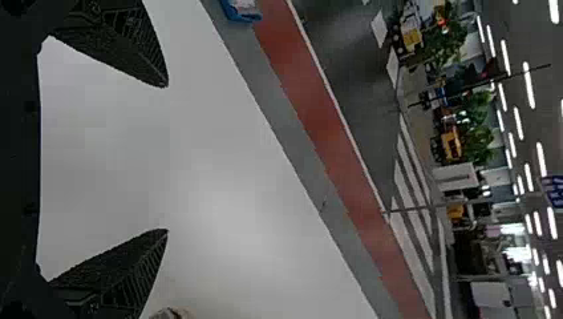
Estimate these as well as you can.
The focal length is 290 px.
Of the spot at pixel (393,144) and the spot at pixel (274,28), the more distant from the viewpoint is the spot at pixel (393,144).
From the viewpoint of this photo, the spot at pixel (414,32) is 7.77 m away.
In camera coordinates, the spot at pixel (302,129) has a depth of 2.33 m.
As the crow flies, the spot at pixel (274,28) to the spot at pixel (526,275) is 9.15 m.
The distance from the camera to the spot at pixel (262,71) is 2.03 m.
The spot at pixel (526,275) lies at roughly 7.40 m from the camera.
